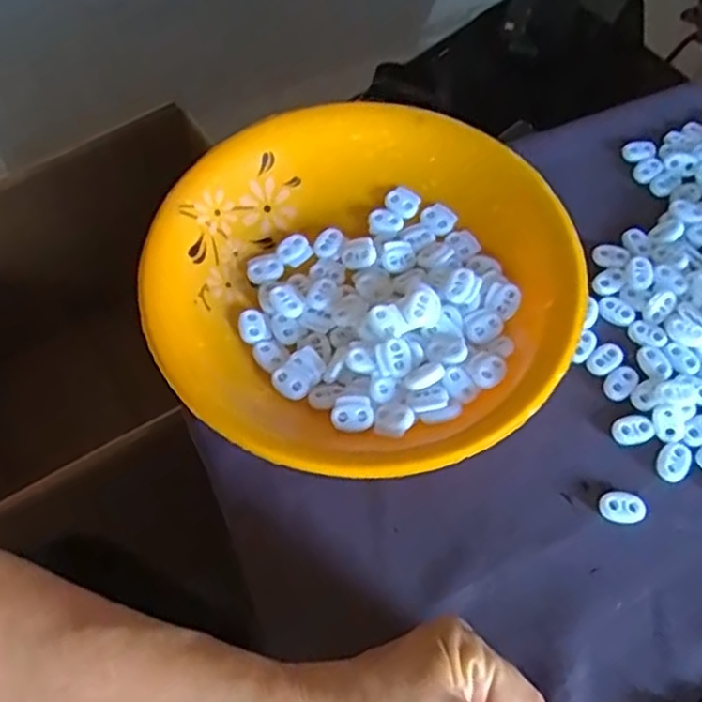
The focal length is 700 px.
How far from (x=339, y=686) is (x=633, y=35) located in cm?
72.6

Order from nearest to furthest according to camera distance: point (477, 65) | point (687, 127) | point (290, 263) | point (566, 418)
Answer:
point (566, 418), point (290, 263), point (687, 127), point (477, 65)

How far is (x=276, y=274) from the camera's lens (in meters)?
0.426

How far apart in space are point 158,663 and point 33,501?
0.388 metres

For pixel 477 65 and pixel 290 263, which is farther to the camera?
pixel 477 65

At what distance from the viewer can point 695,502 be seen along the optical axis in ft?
1.212

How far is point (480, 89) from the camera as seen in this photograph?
30.20 inches

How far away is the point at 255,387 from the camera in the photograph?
38.2cm

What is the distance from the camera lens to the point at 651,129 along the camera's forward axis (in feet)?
1.618

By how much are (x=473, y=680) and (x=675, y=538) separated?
0.146m

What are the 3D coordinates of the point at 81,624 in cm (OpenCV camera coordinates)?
(-10.3, 10.5, 26.8)

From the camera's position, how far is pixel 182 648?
0.883 feet

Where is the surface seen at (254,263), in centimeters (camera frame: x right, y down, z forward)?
(-5.9, -5.4, 42.7)

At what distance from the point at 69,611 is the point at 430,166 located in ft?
1.073

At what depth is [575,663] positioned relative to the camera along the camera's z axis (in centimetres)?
33.1

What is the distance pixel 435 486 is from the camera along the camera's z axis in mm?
367

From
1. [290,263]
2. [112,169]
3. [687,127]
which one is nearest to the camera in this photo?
[290,263]

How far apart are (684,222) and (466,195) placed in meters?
0.140

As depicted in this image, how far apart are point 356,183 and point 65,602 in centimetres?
29.9

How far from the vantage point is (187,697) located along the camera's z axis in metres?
0.262

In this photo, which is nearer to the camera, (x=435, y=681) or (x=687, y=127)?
(x=435, y=681)

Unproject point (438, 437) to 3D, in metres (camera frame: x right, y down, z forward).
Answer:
(0.044, 0.044, 0.355)

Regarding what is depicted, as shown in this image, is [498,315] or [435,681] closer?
[435,681]
